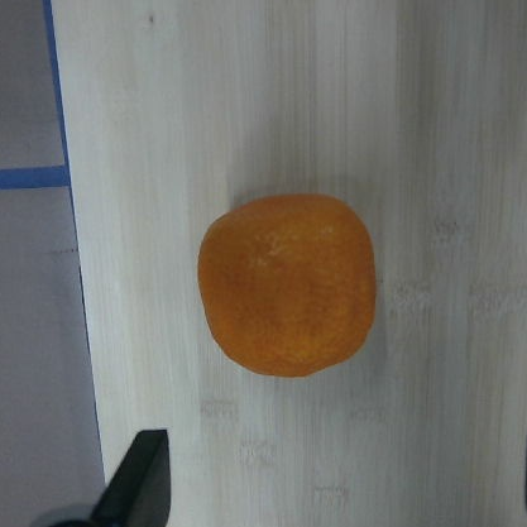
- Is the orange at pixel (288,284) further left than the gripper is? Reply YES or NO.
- YES.
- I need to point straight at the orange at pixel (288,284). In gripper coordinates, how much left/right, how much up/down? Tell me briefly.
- Go 16 mm left and 33 mm up.
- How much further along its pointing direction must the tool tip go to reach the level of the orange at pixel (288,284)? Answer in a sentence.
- To be level with the orange at pixel (288,284), the gripper must still advance 57 mm.
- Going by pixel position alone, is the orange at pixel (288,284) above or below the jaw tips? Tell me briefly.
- In the picture, the orange at pixel (288,284) is above the jaw tips.
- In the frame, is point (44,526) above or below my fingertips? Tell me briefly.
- Point (44,526) appears below the fingertips in the frame.
